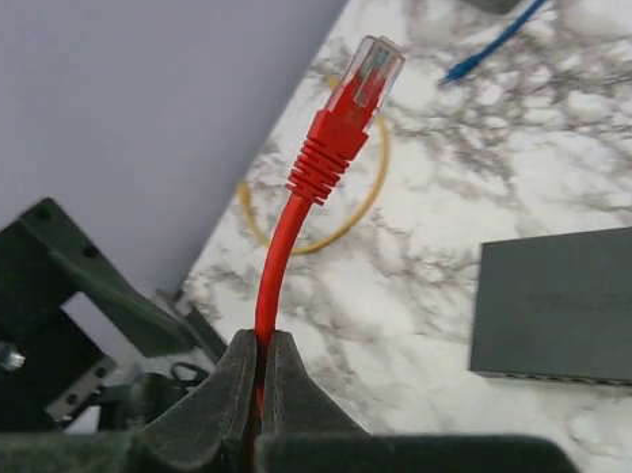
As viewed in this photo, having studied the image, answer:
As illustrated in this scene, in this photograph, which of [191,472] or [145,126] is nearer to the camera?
[191,472]

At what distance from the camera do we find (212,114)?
720mm

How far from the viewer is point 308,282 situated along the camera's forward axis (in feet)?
1.854

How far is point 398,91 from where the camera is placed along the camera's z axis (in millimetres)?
584

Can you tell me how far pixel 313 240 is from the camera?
583mm

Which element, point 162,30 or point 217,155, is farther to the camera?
point 217,155

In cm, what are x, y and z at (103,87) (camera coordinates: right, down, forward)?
(-25.4, -17.8, 63.5)

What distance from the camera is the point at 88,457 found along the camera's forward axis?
0.104ft

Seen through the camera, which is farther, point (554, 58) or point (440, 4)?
point (440, 4)

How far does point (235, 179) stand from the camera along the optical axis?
2.530ft

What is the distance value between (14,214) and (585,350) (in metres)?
0.614

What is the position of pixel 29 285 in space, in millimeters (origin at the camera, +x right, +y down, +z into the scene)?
(-146, 25, 263)

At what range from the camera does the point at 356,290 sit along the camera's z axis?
20.33 inches

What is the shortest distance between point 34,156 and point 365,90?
1.956ft

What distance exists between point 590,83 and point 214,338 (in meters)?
0.466

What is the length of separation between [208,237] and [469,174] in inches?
16.80

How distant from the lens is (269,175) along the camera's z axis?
2.265 feet

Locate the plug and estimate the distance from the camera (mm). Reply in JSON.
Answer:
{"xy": [361, 80], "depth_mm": 132}
